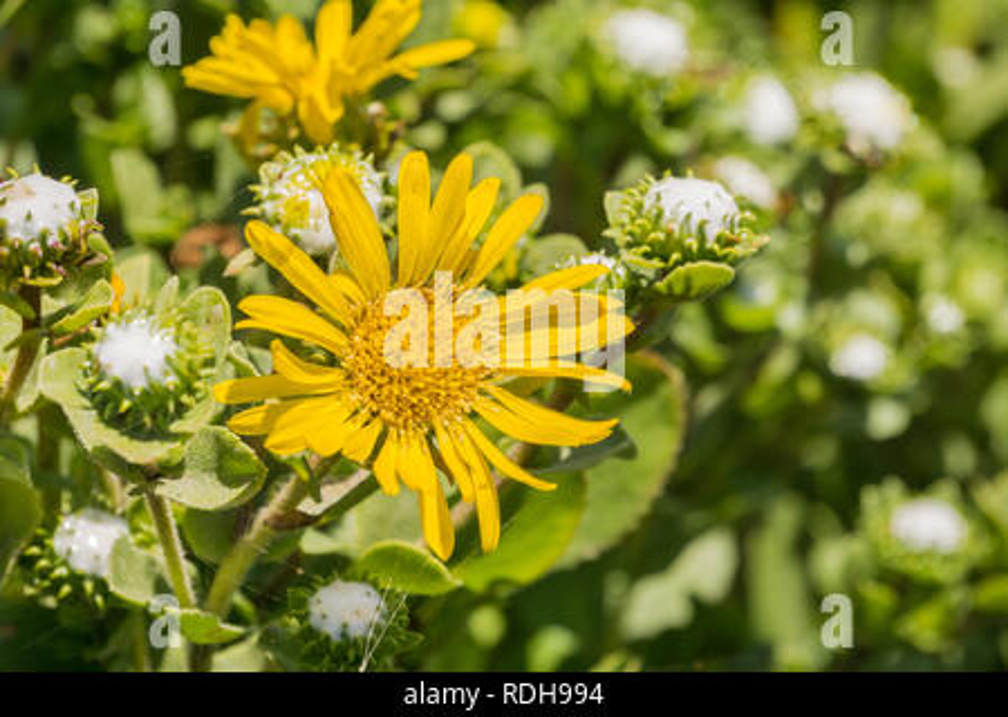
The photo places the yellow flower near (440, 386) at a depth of 7.6 in.
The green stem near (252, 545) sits 7.7 in from the camera.
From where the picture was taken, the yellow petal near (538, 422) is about 7.4 in away.
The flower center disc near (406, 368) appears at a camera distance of 7.5 in.
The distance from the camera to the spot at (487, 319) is 7.7 in.
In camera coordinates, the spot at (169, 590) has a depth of 7.9 in.
